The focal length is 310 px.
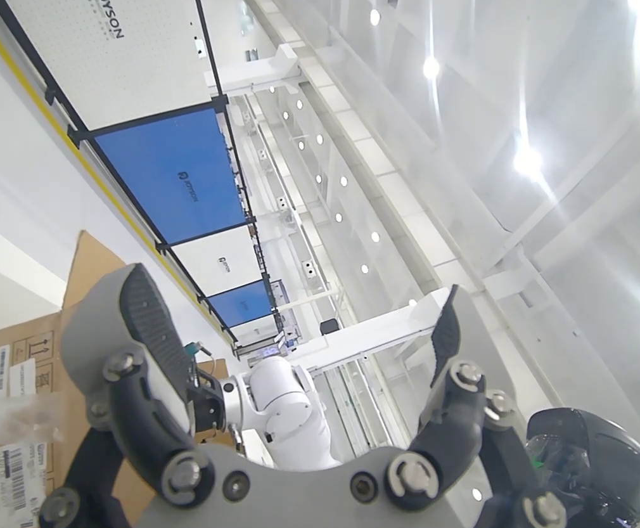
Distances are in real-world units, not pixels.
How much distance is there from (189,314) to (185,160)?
194.5 cm

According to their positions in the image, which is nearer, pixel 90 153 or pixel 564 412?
pixel 564 412

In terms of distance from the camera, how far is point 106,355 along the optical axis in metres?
0.078

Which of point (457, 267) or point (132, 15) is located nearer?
point (132, 15)

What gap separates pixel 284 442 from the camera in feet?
1.388

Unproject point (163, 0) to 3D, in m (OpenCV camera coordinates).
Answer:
(-0.912, -1.539, 1.659)

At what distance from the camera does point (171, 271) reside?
11.298 ft

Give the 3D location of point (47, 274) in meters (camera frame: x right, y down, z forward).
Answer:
(-0.525, 0.020, 0.534)

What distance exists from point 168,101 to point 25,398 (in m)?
2.413

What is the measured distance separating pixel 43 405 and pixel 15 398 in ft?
0.099

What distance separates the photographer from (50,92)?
1.789m

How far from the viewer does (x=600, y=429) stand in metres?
0.440

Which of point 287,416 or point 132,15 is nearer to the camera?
point 287,416

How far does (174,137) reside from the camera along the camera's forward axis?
2.341 m

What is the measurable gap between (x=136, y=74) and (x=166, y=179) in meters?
0.888

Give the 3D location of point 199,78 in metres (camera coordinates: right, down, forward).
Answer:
(-0.850, -1.307, 2.078)

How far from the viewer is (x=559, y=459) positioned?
0.451m

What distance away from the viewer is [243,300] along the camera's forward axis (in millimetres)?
4656

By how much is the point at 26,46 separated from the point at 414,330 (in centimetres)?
577.4

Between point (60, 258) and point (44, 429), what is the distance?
1.770 m

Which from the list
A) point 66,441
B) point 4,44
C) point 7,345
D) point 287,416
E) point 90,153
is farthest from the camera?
point 90,153

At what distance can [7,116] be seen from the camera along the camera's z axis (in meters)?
1.400

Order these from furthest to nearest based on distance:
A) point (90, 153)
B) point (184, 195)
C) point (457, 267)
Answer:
point (457, 267)
point (184, 195)
point (90, 153)
